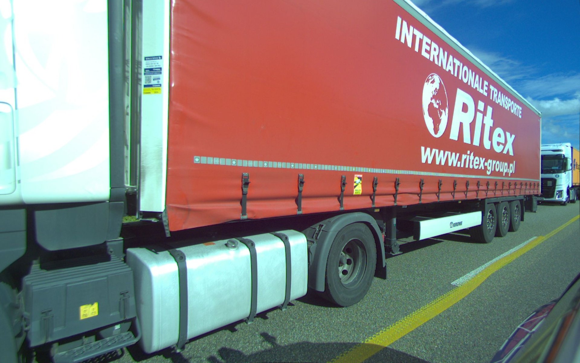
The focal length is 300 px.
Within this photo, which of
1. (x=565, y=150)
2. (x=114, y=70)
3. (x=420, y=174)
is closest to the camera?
(x=114, y=70)

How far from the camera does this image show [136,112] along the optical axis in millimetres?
2019

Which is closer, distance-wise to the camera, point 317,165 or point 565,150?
point 317,165

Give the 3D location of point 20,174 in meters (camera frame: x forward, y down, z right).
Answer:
(1.66, -0.02, -1.48)

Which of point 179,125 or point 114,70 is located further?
point 179,125

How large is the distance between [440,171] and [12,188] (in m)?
5.39

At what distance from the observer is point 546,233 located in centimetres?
835

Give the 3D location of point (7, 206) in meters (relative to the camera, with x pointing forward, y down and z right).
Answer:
(1.63, 0.15, -1.51)

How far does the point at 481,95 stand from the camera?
251 inches

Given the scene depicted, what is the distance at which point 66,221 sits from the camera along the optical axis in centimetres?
366

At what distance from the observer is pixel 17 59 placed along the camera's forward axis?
5.40 feet

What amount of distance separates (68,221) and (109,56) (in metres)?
2.68

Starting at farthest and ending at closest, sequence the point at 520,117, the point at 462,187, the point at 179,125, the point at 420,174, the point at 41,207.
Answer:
1. the point at 520,117
2. the point at 462,187
3. the point at 420,174
4. the point at 179,125
5. the point at 41,207

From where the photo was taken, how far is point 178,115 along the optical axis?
2226 mm

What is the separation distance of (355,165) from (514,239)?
251 inches

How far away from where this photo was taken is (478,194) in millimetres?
6322

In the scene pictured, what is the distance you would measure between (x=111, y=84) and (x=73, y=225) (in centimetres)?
226

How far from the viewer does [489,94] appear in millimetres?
7015

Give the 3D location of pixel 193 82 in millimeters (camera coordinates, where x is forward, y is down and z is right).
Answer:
(2243, -689, -696)

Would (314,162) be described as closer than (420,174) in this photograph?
Yes

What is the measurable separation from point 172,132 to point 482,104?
6.76 m

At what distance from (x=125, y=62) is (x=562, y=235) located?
10772 millimetres

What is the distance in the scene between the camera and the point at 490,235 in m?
7.14
